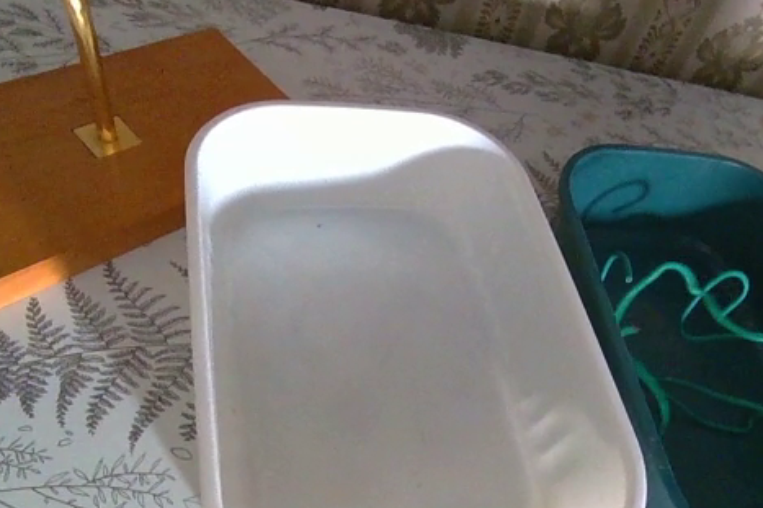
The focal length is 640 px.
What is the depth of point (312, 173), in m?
0.344
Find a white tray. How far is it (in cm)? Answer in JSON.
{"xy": [420, 454], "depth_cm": 29.5}
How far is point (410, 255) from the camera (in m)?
0.357
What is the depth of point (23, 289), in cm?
28.6
